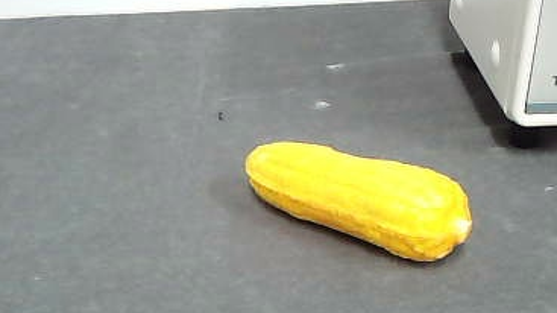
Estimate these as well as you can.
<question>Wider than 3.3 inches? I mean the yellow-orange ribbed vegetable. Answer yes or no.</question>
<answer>No</answer>
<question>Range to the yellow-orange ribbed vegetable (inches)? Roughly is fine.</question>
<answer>13 inches</answer>
